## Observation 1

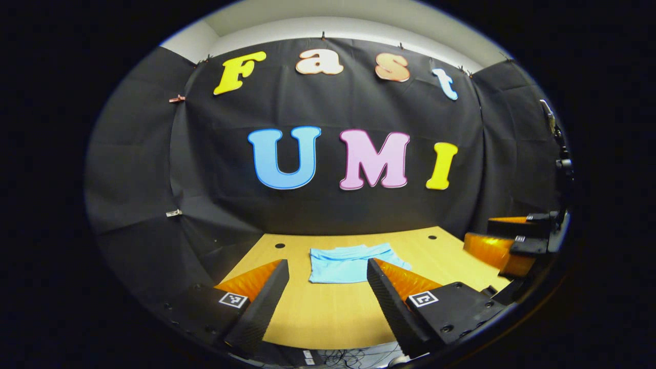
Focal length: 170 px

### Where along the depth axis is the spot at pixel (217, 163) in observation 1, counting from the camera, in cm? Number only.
69.7

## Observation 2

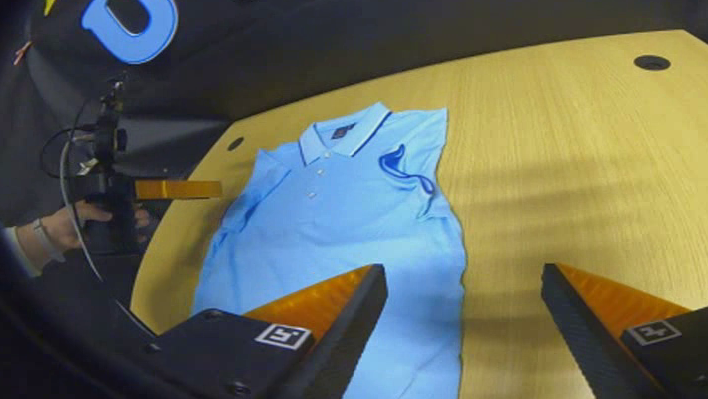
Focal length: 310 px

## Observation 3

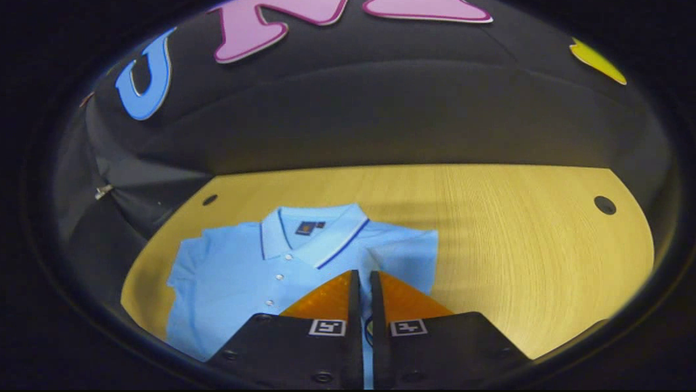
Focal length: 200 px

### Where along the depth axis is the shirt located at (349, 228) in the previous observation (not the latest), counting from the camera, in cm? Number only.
35.3

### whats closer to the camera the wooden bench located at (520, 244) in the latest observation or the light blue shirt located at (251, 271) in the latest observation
wooden bench

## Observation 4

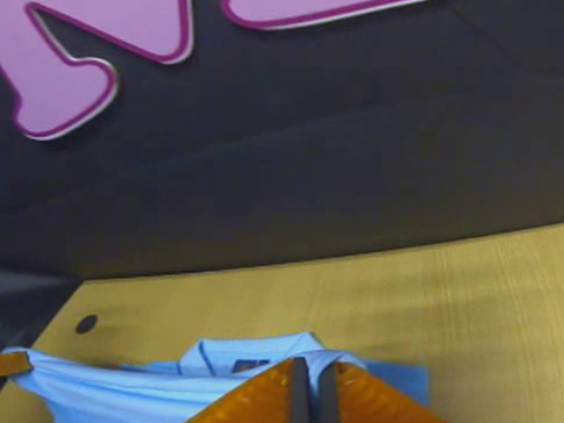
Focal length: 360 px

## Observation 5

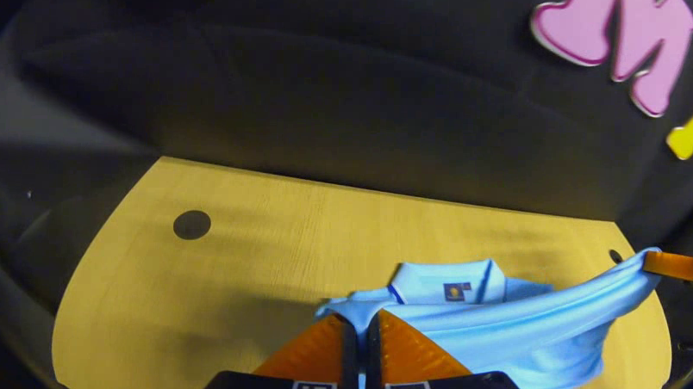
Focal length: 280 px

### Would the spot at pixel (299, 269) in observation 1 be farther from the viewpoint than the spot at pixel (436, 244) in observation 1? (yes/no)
no

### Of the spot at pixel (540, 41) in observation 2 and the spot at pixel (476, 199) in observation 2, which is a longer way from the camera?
spot at pixel (540, 41) in observation 2

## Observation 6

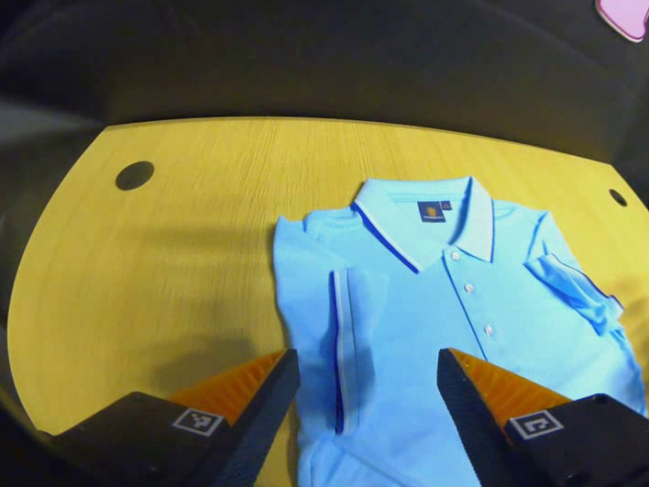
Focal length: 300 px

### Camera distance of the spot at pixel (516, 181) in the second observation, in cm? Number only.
27.7

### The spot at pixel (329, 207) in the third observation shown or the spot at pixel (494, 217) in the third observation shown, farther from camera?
spot at pixel (329, 207) in the third observation shown

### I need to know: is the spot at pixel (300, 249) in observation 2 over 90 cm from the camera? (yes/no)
no

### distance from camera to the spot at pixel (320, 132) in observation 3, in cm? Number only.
33.7

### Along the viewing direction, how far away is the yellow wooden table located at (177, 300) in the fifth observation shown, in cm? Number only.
25.4

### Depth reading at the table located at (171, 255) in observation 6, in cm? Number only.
26.2

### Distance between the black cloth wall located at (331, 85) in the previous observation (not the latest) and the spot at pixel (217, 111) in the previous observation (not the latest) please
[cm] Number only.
15.0

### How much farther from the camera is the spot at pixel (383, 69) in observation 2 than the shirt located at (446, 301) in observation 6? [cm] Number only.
32.0

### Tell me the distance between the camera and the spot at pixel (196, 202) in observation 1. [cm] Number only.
68.0

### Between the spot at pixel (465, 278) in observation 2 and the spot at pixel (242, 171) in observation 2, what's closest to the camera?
spot at pixel (465, 278) in observation 2

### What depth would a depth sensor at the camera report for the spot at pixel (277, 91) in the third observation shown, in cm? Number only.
25.4

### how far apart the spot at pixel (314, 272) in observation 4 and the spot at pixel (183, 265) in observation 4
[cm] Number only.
19.2

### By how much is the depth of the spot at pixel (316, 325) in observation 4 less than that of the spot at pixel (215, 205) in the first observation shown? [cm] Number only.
38.8

